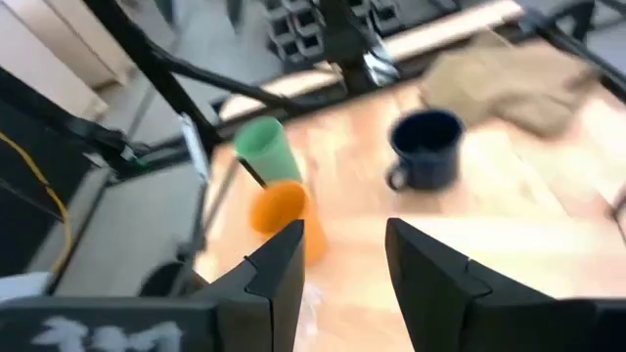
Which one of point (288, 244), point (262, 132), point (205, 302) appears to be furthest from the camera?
point (262, 132)

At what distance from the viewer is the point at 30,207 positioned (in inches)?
81.51

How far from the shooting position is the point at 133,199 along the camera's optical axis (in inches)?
87.29

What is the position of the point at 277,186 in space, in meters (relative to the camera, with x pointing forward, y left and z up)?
(0.395, 0.046, -0.010)

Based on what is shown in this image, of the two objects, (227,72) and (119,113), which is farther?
(119,113)

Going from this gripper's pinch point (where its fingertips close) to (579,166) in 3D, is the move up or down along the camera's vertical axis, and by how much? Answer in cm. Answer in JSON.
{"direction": "up", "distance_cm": 3.5}

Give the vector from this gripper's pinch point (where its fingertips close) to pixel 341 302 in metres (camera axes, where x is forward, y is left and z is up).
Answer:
(0.273, -0.023, -0.132)

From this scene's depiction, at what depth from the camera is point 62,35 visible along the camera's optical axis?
2.991 m

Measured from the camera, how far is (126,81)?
3580mm

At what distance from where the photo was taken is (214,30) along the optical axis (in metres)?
3.586

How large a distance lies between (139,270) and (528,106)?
1.943 meters

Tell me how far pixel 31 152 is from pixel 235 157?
2.176 meters

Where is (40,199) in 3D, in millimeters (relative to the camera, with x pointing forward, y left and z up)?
(2073, 1809, -142)

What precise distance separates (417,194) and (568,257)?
0.663 feet

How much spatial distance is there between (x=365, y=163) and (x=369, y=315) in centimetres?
27.3

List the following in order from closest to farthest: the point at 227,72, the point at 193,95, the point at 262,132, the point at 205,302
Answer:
the point at 205,302
the point at 262,132
the point at 193,95
the point at 227,72

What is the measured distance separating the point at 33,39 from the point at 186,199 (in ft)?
7.368

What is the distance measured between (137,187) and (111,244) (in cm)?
47.5

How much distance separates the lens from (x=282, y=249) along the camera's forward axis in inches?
3.12

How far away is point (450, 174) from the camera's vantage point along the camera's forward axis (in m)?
0.451

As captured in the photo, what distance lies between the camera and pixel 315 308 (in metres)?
0.388

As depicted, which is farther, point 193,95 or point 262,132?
point 193,95

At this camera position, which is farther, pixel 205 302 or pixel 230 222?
pixel 230 222

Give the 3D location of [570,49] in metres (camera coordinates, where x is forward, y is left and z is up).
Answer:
(0.540, -0.442, 0.222)

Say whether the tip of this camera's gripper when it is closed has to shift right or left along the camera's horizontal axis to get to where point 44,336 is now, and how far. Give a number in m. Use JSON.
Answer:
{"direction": "left", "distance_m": 0.041}

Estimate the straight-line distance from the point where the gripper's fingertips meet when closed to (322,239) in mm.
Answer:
316

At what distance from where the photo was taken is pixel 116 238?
6.620ft
